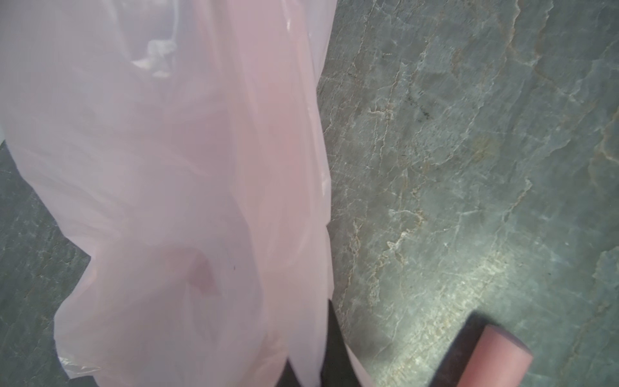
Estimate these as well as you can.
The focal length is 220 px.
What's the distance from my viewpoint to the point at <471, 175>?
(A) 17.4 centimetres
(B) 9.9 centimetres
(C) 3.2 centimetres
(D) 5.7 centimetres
(A)
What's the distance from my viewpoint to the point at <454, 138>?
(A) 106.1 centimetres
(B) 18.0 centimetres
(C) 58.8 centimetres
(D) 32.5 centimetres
(B)
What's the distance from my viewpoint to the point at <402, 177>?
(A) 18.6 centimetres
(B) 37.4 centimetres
(A)
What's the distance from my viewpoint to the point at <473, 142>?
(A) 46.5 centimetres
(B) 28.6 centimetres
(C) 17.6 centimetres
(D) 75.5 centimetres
(C)
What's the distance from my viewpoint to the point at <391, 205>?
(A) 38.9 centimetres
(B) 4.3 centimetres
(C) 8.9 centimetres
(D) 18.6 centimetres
(D)
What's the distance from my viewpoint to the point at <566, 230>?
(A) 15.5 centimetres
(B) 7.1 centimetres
(A)
